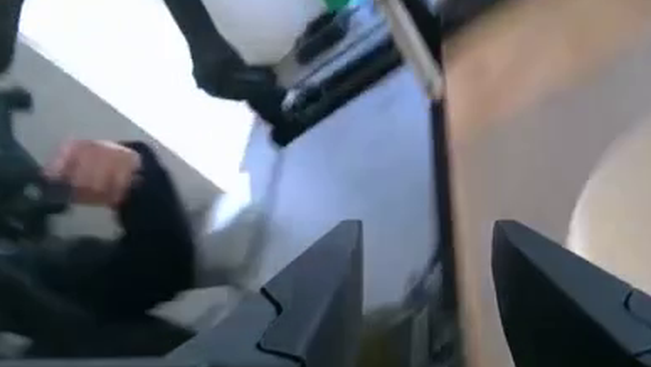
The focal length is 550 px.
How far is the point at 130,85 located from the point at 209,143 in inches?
21.37

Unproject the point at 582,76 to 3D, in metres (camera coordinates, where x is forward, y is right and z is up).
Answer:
(0.449, 0.224, 0.093)

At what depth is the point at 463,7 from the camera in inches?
26.10

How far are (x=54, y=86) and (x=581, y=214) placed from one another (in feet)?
10.088

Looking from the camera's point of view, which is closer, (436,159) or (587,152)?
(587,152)

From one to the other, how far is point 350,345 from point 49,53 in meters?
3.178

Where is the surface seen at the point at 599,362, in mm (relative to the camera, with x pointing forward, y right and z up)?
(63, 33, -21)

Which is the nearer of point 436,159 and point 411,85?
point 436,159

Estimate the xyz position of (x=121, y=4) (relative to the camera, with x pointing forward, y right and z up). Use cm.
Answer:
(314.6, -114.1, 101.7)

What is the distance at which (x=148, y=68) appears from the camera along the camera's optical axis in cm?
317.2

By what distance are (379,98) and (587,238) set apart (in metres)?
0.468

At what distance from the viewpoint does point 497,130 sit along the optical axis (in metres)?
0.489

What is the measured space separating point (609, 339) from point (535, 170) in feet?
1.273

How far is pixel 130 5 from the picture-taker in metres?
3.172

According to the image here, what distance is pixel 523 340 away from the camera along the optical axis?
0.285ft

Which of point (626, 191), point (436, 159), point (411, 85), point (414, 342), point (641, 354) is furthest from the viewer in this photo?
point (411, 85)

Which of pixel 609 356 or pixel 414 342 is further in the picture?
pixel 414 342

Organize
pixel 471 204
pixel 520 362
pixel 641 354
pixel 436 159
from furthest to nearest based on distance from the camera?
pixel 436 159 → pixel 471 204 → pixel 520 362 → pixel 641 354

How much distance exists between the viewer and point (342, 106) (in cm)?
77.9

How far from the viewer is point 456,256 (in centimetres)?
42.9

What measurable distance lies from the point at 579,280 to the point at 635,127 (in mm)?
359

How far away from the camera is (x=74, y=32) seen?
9.688 feet

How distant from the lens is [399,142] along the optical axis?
634 millimetres
